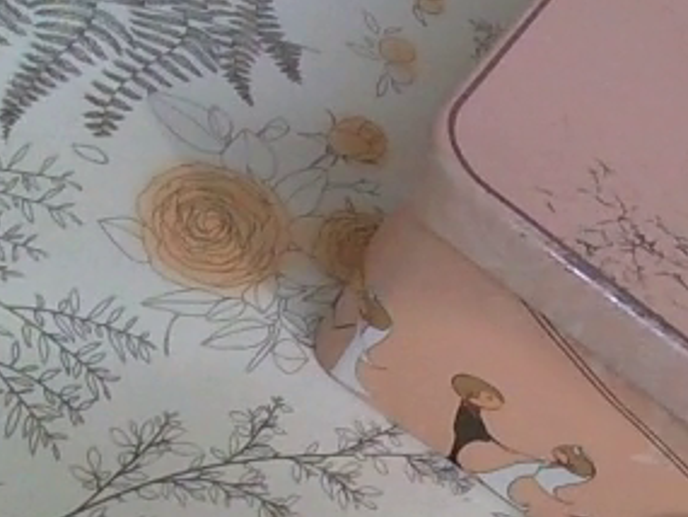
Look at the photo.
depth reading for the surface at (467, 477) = 24.1 centimeters
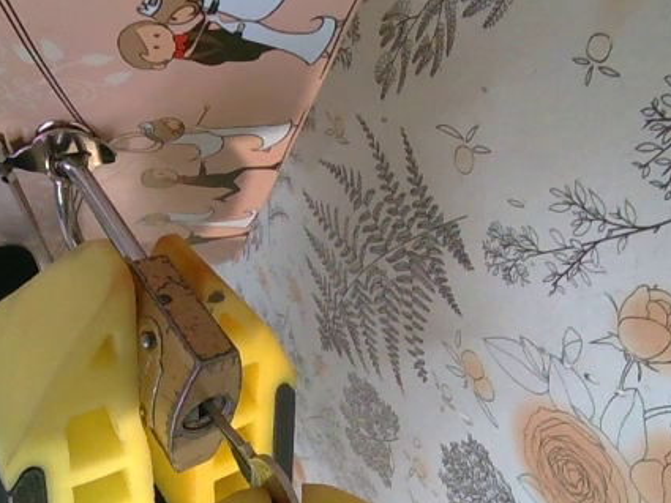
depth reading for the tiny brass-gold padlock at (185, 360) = 9.2 centimeters
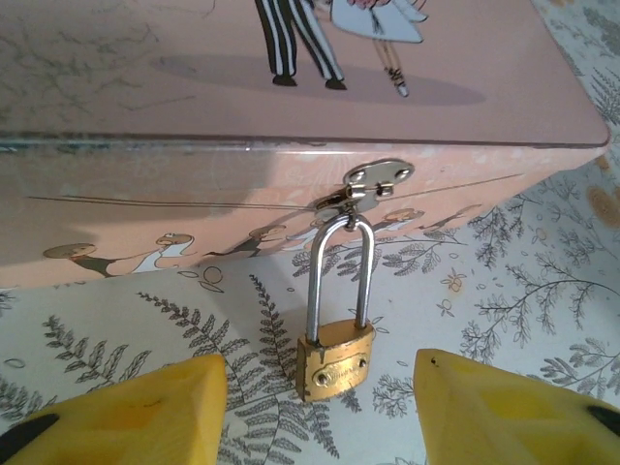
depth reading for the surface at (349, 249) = 18.5 centimeters
